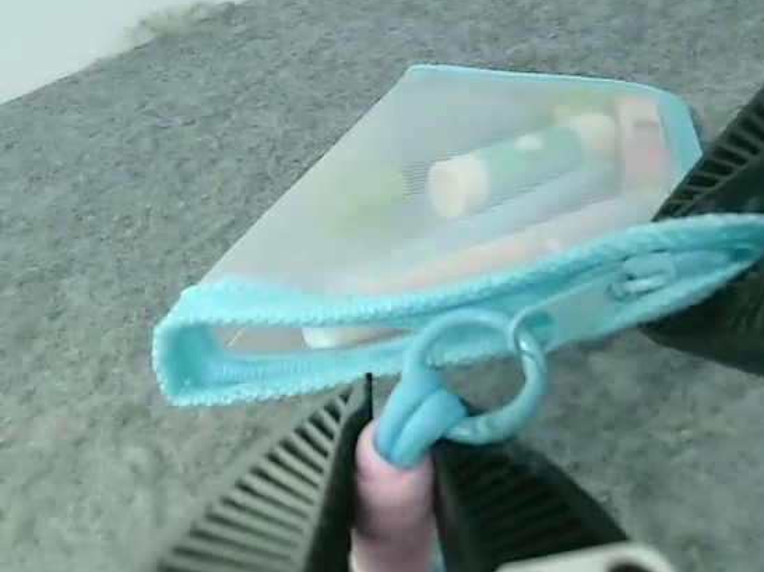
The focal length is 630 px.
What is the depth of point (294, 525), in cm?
8.6
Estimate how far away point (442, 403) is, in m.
0.11
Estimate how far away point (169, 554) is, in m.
0.08
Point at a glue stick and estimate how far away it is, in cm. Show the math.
Pixel: (485, 175)
Edge pixels: (429, 195), (616, 133)
Apparent size = √((616 - 429)² + (195 - 133)²) = 197 px
Real size ≈ 7.5 cm
Depth = focal length × real size / apparent size = 630 × 7.5 / 197 = 24.0 cm
